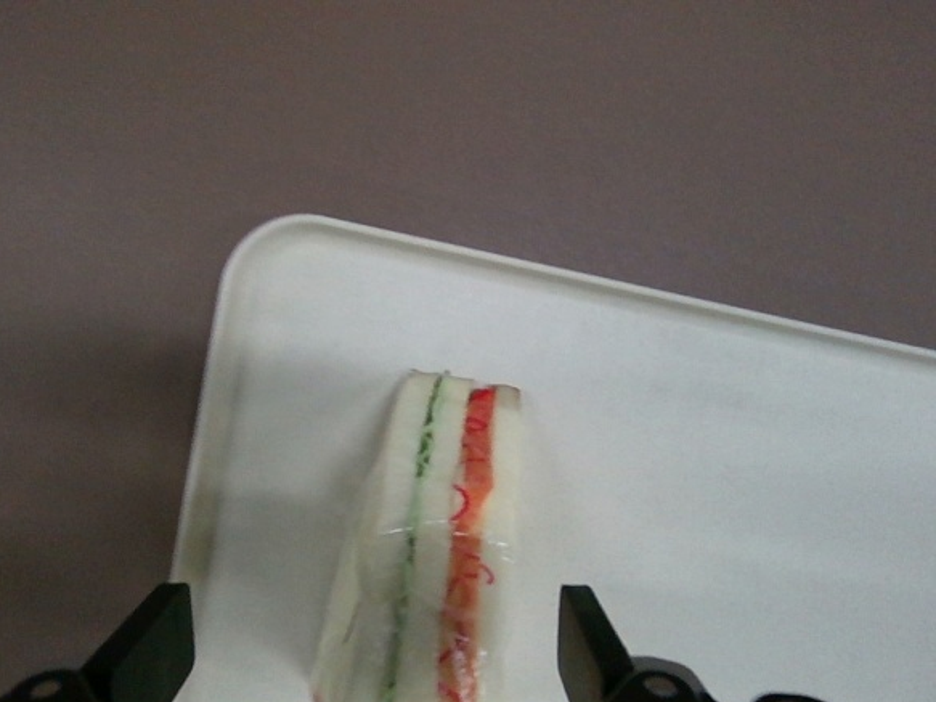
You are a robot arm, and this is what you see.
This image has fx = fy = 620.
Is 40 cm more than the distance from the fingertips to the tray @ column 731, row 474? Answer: yes
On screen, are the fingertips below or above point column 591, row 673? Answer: above
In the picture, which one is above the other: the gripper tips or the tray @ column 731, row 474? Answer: the tray @ column 731, row 474
